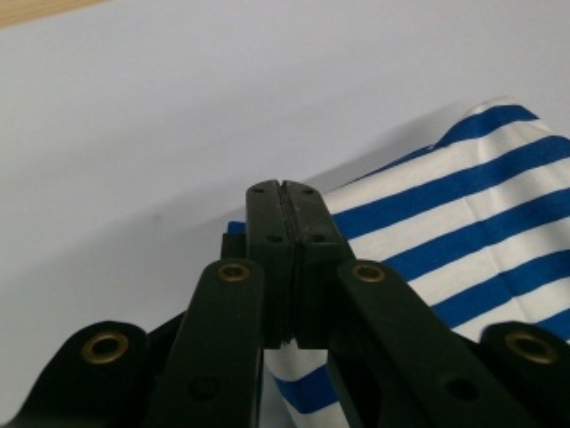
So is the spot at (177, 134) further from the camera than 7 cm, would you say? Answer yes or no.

Yes

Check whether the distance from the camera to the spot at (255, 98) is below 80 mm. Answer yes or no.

No

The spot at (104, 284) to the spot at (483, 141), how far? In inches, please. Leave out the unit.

6.4

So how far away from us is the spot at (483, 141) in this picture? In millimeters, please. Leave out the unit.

168

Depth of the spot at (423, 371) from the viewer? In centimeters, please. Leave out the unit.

5.5

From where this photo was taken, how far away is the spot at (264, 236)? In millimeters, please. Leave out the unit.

87

